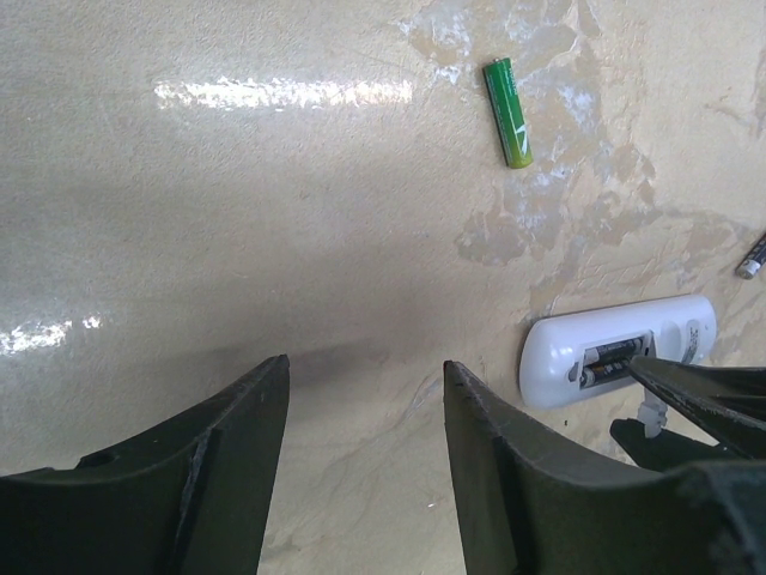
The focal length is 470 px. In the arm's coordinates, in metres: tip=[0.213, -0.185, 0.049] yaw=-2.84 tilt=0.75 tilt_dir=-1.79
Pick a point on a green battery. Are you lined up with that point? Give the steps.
Green battery: at (498, 74)
Spot straight below the gripper: (326, 334)
Gap right in the picture ≈ 0.069 m
Gap up in the picture ≈ 0.099 m
Picture right, in the arm's axes = (cos(yaw), sin(yaw)) = (cos(-2.84), sin(-2.84)) = (-0.955, -0.297)
Picture up, in the arm's axes = (-sin(yaw), cos(yaw)) = (0.297, -0.955)
Move = gap right × picture right + gap up × picture up = 0.069 × (-0.955, -0.297) + 0.099 × (0.297, -0.955) = (-0.036, -0.115) m
New position = tip + move = (0.213, -0.185) + (-0.036, -0.115) = (0.177, -0.300) m
Length of the move = √((-0.036)² + (-0.115)²) = 0.121 m
Lined up (within 0.02 m)? 0.121 ≥ 0.02, so no
